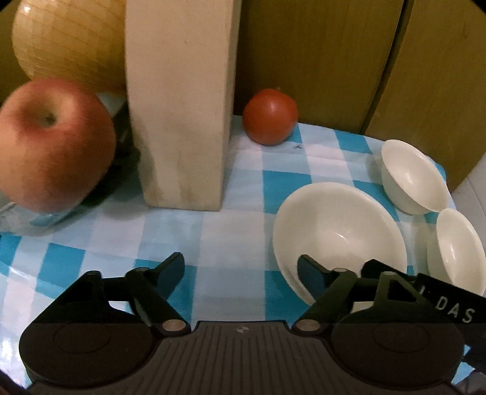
In reality, the tomato is 0.062 meters wide.
Measured point to point, the tall wooden knife block at (182,121) and the apple at (54,146) are 0.091 meters apart.
Of the apple and the tomato, the one with the larger depth is the tomato.
